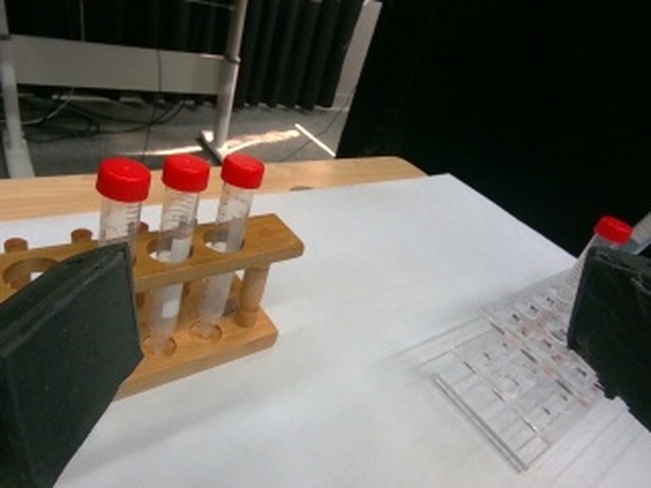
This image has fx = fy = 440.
point 202,127 distance from lens: 2.02 m.
camera proximity point 515,340 vs point 599,263: Point 599,263.
point 377,464-point 363,100 closer to camera: Point 377,464.
foreground pick, point 456,287 vs point 72,74: Point 456,287.
